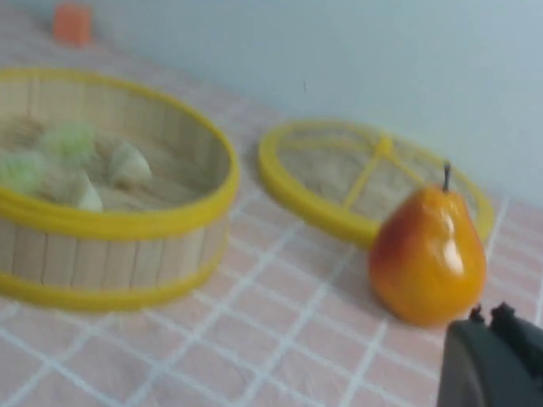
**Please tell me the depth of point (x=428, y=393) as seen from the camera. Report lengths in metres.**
It's roughly 0.462 m from the lens.

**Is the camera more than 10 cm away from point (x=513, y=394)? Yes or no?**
no

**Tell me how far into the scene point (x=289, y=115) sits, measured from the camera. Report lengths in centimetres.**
About 80.5 cm from the camera.

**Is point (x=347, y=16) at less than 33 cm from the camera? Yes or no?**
no

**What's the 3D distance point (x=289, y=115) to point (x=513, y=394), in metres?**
Just about 0.730 m.

